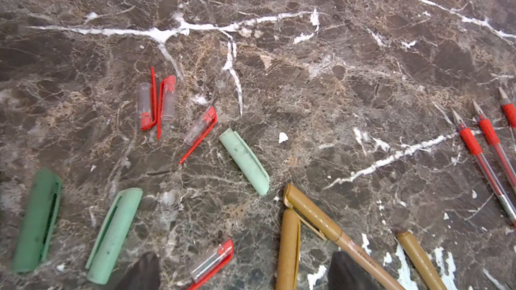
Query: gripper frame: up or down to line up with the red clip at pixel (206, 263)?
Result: down
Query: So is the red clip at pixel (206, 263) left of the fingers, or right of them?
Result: left
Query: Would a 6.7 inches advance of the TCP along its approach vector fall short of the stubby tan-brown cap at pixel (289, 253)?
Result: no
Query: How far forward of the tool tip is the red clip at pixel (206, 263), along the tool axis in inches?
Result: about 2.8 inches
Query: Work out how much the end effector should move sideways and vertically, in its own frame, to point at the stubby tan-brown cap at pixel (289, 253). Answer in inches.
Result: right by 1.3 inches; down by 4.2 inches
